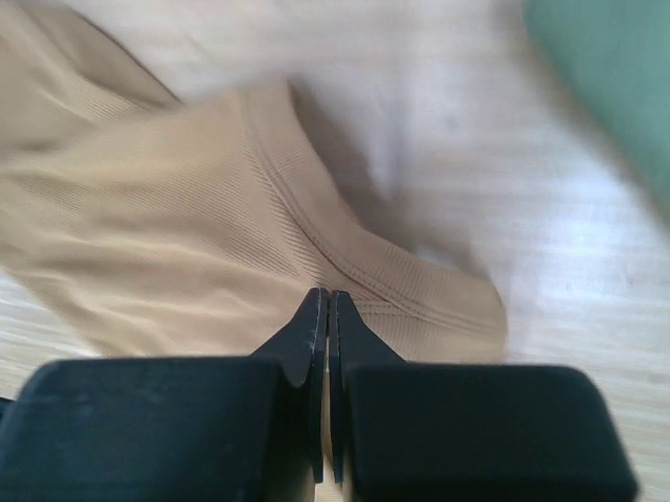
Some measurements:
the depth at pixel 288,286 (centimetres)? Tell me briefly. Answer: About 21.5 centimetres.
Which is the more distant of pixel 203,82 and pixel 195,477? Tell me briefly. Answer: Pixel 203,82, I'd say.
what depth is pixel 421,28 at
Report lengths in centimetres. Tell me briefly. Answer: Its depth is about 18.4 centimetres.
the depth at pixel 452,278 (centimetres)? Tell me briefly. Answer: Pixel 452,278 sits about 19.8 centimetres away.
